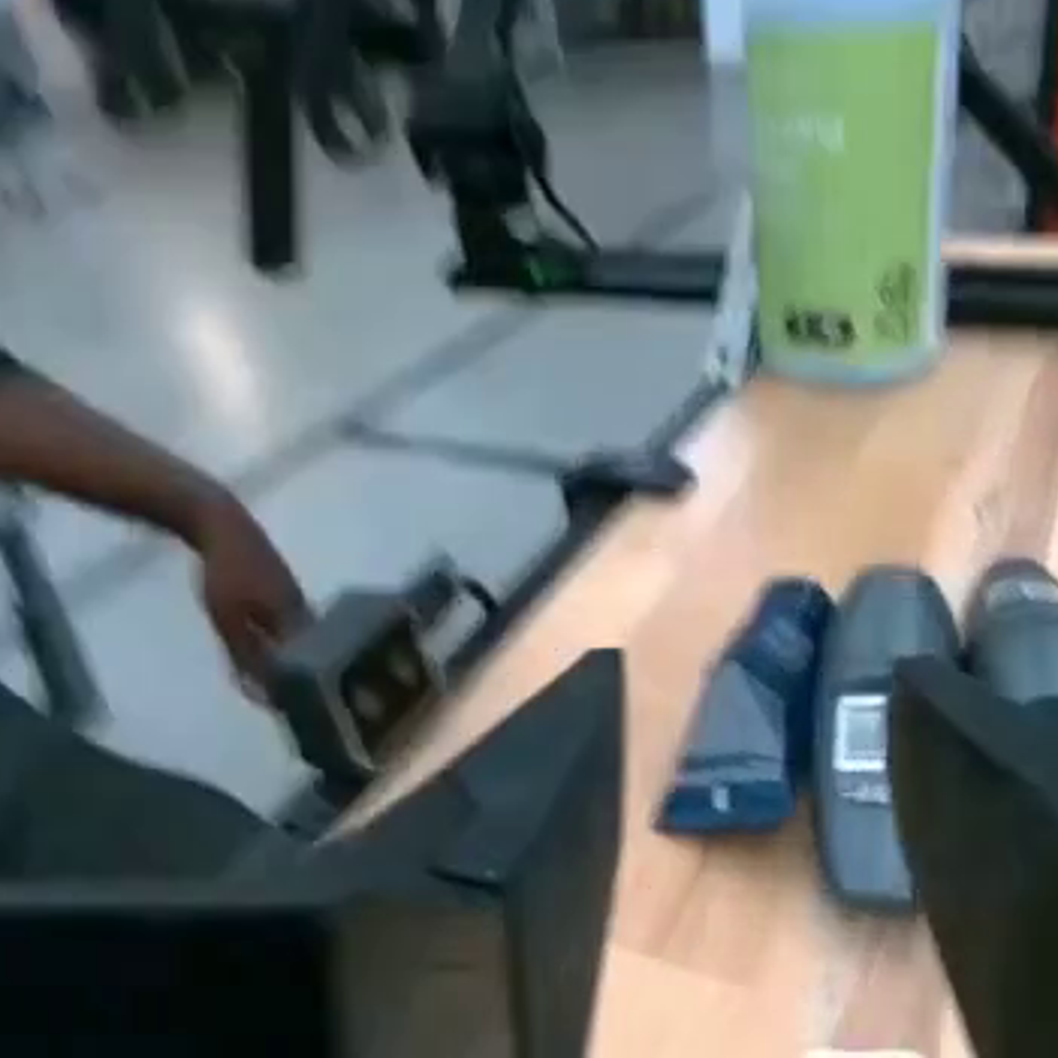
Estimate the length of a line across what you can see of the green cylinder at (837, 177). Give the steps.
Real size ≈ 9.7 cm
Edge pixels: (752, 177), (944, 177)
Size in pixels = 944 − 752 = 192 px
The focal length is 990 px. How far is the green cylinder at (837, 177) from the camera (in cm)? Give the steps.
Depth = focal length × real size ÷ size in pixels = 990 × 9.7 ÷ 192 = 50.0 cm
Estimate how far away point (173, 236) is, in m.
4.106
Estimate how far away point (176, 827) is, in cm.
54.6
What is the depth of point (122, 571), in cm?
199.8
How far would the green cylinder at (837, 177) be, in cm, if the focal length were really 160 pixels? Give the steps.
Depth = focal length × real size ÷ size in pixels = 160 × 9.7 ÷ 192 = 8.1 cm
